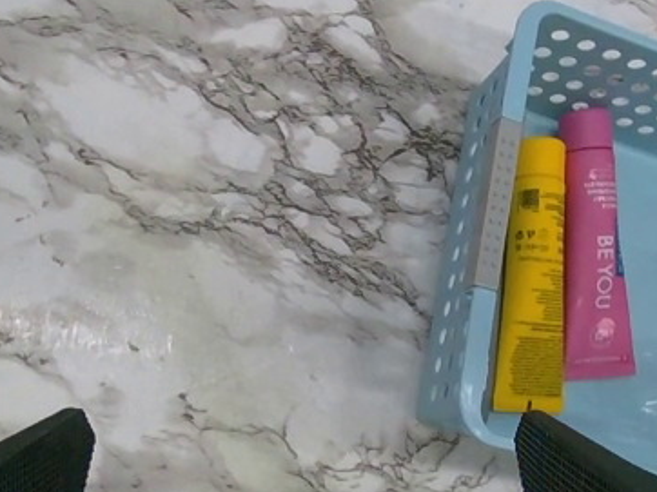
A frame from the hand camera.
Bucketing x into two bins where bin 0 is the left half, which does the yellow toothpaste tube at (532, 282) fall in, column 0 or column 1?
A) column 0 B) column 1
-> B)
Where should a highlight box go to cover the yellow toothpaste tube at (532, 282), right or left?
A) right B) left
-> A)
